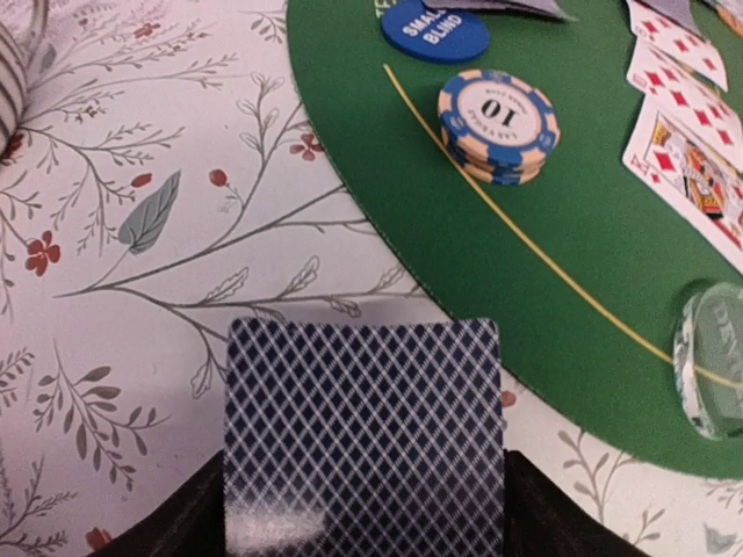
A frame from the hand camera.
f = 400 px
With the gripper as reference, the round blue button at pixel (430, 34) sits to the right.
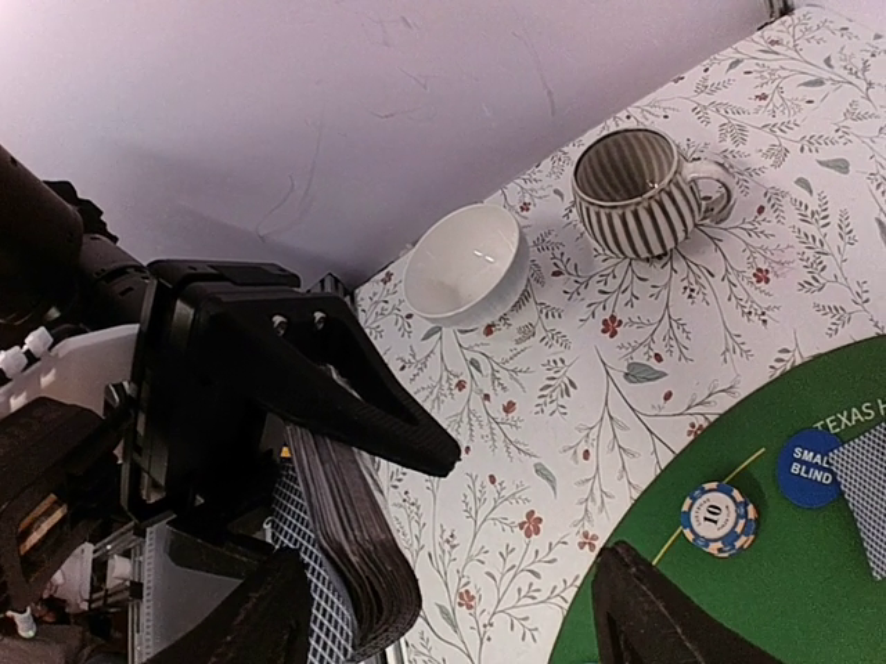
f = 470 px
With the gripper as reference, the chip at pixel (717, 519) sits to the right.
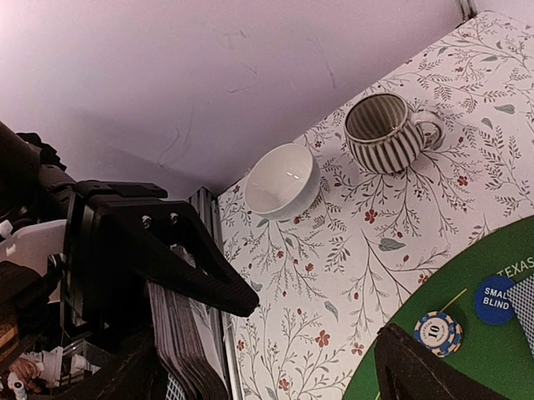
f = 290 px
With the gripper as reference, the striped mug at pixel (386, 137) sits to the right.
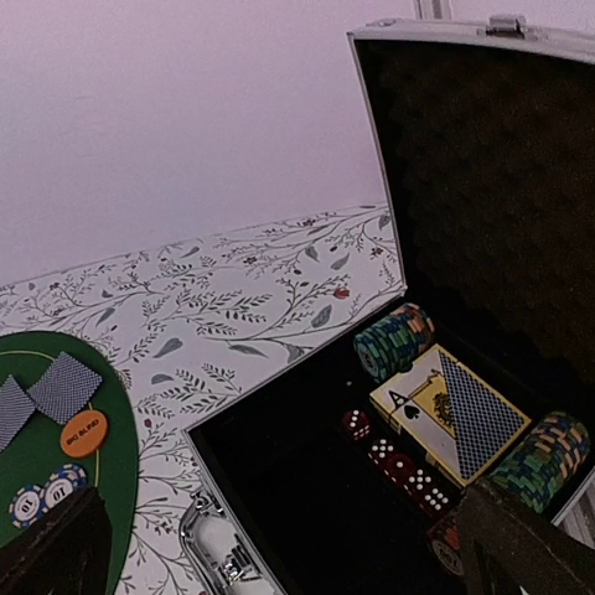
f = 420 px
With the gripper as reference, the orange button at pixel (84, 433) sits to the left.
